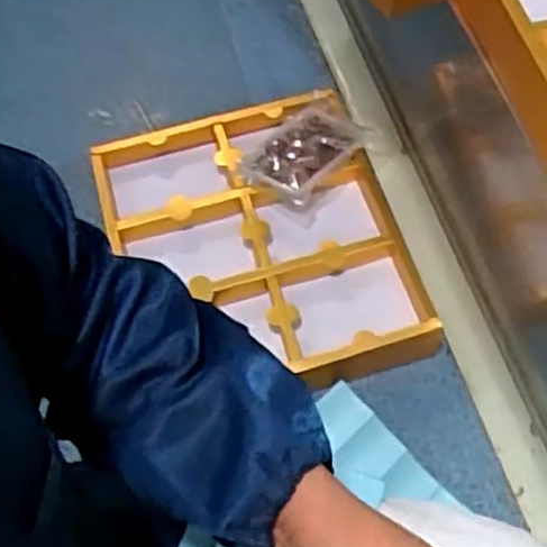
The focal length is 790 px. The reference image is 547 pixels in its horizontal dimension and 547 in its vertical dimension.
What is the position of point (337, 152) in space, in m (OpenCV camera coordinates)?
(0.091, -0.172, 1.120)

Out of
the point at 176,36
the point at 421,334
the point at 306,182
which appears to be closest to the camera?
the point at 421,334

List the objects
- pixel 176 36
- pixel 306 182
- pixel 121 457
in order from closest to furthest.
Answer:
1. pixel 121 457
2. pixel 306 182
3. pixel 176 36

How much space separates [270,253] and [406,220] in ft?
0.718

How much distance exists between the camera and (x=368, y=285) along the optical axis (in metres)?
1.073

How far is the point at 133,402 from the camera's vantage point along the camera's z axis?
1.360ft

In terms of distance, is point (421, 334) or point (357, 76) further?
point (357, 76)

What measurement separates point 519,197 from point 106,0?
0.876m

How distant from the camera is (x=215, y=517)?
366 mm

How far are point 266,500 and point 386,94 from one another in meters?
1.019

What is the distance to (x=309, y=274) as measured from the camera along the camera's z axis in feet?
3.498

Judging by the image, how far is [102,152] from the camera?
1184 mm

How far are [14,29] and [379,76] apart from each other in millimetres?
718

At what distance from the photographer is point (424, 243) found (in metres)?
1.170

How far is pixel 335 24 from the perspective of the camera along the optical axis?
1.468 metres

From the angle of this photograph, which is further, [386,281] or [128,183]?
[128,183]

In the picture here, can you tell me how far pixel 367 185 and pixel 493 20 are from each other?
0.348 metres

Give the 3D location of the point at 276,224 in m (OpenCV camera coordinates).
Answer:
(0.005, -0.071, 1.149)

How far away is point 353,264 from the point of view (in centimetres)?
109.1

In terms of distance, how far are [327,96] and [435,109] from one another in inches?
6.56

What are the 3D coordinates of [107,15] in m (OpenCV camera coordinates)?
(-0.304, -0.475, 1.484)

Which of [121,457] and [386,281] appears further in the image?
[386,281]

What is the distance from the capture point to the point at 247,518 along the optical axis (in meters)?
0.362
